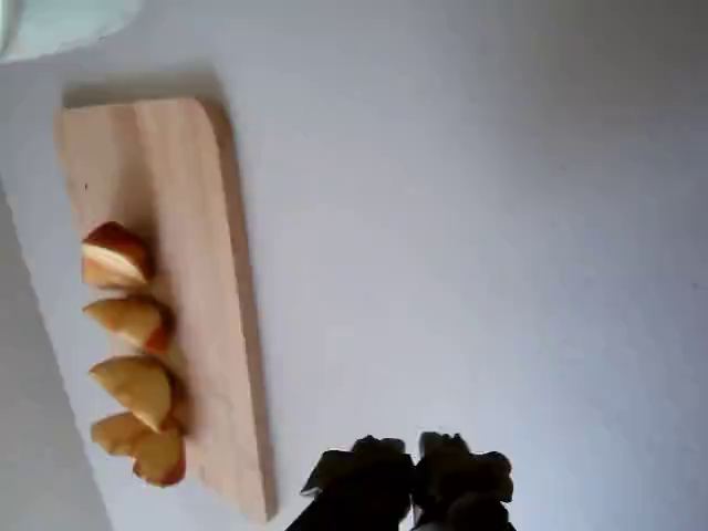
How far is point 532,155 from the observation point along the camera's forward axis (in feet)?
0.382

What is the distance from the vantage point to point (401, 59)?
0.127 m

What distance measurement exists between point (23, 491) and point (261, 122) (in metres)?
0.491

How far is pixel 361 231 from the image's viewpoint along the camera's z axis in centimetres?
15.8

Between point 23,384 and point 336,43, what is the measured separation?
0.474 m

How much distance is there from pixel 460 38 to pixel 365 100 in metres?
0.035

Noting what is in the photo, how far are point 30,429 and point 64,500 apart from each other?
3.79 inches

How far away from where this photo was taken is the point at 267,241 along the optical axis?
18.8cm

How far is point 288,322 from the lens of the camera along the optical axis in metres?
0.198

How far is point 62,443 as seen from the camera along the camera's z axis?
0.441 meters

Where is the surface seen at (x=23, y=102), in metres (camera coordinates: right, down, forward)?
(-0.209, -0.132, 0.266)

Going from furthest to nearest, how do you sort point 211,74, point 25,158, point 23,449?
point 23,449 → point 25,158 → point 211,74

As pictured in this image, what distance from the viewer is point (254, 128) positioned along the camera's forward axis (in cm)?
16.9

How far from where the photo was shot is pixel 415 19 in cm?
12.1

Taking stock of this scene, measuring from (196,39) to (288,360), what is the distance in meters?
0.157

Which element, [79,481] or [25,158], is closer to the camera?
[25,158]

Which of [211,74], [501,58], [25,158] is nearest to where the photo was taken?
[501,58]

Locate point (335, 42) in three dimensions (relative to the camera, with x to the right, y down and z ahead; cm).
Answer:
(0.5, -8.8, 13.7)

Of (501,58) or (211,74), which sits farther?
(211,74)

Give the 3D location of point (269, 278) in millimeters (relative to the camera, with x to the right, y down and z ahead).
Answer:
(-27, -6, 195)

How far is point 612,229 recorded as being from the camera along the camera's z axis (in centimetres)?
11.2

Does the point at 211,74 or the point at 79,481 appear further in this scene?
the point at 79,481

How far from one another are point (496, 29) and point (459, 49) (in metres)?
0.011
